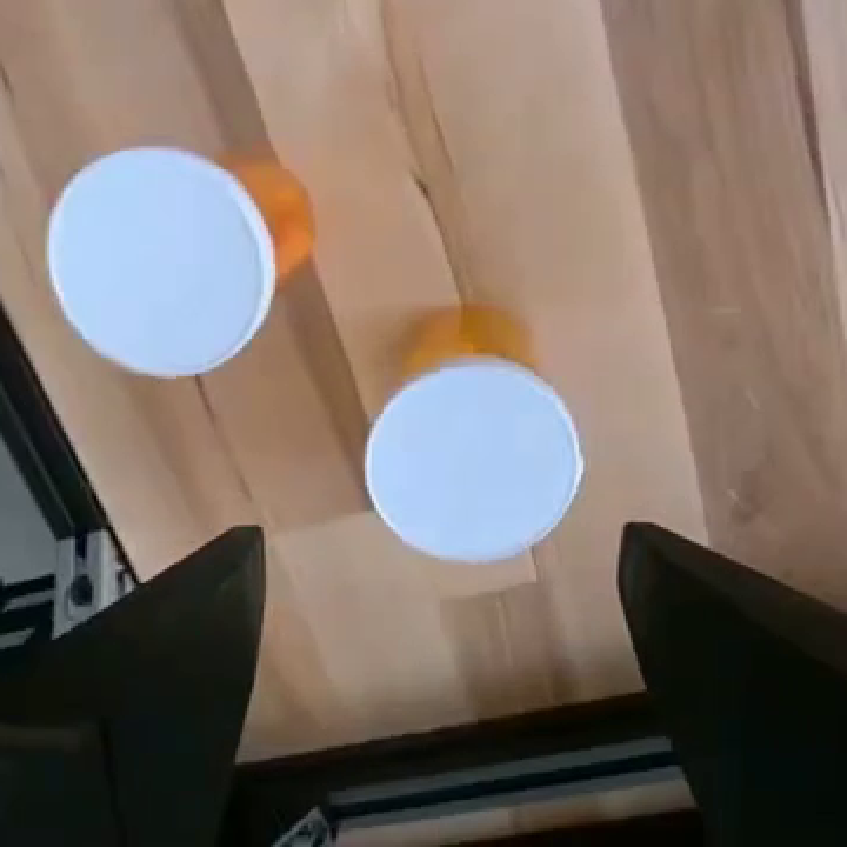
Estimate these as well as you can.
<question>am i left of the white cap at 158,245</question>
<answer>no</answer>
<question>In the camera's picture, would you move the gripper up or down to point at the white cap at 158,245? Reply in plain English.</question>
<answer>For the fingers to point right at the white cap at 158,245, the wrist-cam view says move up.</answer>
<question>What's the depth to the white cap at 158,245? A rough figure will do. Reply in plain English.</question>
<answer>The distance from the camera to the white cap at 158,245 is 0.15 meters.</answer>
